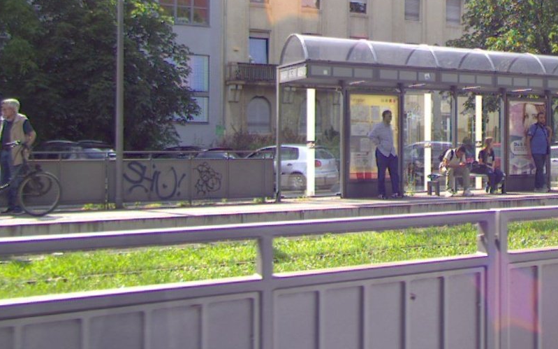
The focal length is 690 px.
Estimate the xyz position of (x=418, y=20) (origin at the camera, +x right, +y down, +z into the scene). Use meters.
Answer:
(9.04, -9.61, 43.58)

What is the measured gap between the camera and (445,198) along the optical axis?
1241cm

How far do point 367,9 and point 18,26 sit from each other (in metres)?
23.4

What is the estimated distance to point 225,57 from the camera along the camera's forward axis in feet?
128

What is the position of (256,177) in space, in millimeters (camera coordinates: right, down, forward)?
(-386, 43, 13812)

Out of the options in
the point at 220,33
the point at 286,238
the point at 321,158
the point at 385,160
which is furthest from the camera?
the point at 220,33

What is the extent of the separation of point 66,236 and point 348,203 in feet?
14.0

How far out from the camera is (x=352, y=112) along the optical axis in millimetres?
14340

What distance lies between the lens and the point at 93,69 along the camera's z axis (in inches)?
904

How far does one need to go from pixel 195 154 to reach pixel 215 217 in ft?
8.54

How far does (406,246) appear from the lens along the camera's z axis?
355 inches

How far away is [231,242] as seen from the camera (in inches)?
376

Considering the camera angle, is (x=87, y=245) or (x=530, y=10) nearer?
(x=87, y=245)

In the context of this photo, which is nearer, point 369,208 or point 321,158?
point 369,208

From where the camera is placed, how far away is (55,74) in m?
23.1

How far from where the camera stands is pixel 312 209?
456 inches

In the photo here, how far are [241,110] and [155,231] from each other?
29264mm

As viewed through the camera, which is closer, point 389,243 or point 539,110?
point 389,243

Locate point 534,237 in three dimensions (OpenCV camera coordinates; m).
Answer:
(3.60, 0.88, 9.32)

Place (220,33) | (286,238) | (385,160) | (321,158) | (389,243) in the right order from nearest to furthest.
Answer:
(389,243)
(286,238)
(385,160)
(321,158)
(220,33)

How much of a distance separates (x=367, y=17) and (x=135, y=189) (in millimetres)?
31319

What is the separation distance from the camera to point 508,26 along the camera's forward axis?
2819 cm

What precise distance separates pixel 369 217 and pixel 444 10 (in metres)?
35.7
